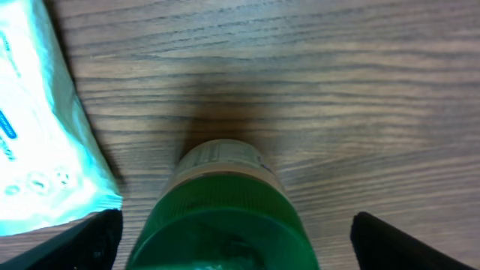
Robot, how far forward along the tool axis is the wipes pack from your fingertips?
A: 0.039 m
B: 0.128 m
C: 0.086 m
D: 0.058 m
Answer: A: 0.039 m
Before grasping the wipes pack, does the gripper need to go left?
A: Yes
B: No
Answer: A: Yes
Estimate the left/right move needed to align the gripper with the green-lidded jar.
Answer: 0.004 m left.
